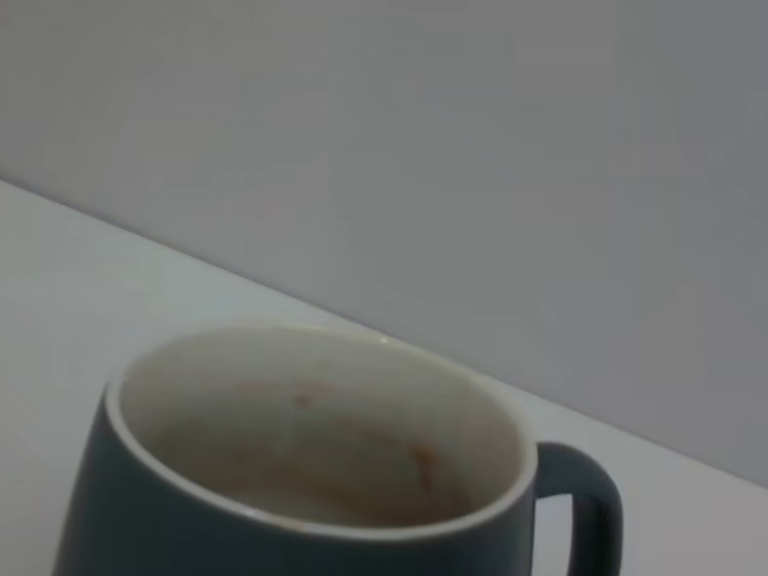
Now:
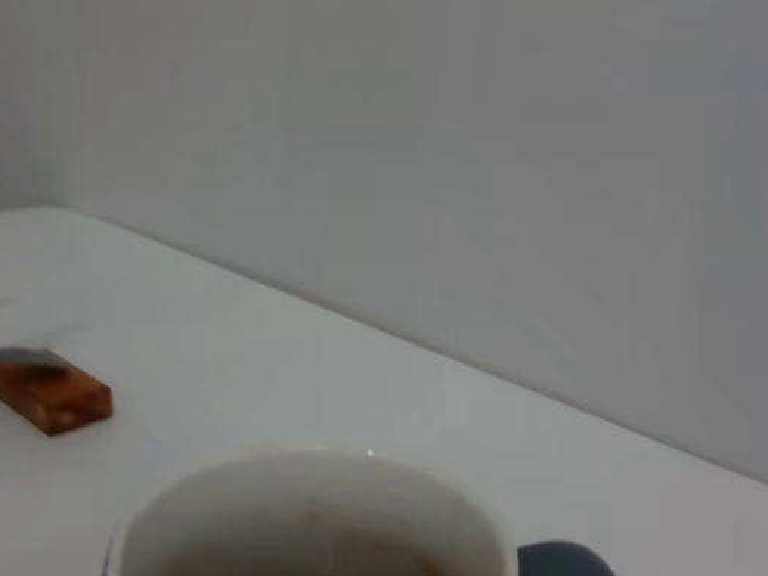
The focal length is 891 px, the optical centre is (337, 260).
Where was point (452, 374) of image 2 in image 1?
[150, 253]
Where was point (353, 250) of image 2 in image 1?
[67, 138]
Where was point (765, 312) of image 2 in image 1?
[398, 190]
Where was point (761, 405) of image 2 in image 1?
[393, 271]
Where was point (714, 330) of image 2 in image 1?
[361, 207]
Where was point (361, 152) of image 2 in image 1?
[75, 40]
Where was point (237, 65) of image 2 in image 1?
out of view
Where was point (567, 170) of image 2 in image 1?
[253, 62]
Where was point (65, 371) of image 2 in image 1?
out of view
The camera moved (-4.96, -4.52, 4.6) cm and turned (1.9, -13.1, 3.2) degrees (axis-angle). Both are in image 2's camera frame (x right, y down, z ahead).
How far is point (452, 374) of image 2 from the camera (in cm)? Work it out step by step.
Same point in image 1: (150, 253)
Lens distortion: small
Corrected for the turn = (150, 253) rotated by (-1.9, 13.1, -3.2) degrees = (357, 287)
Disparity in x = 357 - 452 = -95 px
Pixels from centre = 357 - 337 = 20 px
Depth = (focal length * move right - pixels from centre * move ahead) / disparity = (891 * (-4.96) - 20 * 4.6) / (-95) = (-4419.36 - 92) / (-95) = -4511.36 / (-95) = 47.5 cm
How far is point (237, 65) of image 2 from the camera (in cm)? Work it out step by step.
Same point in image 1: out of view, so can't triangulate
Depth by eye: about 58.3 cm
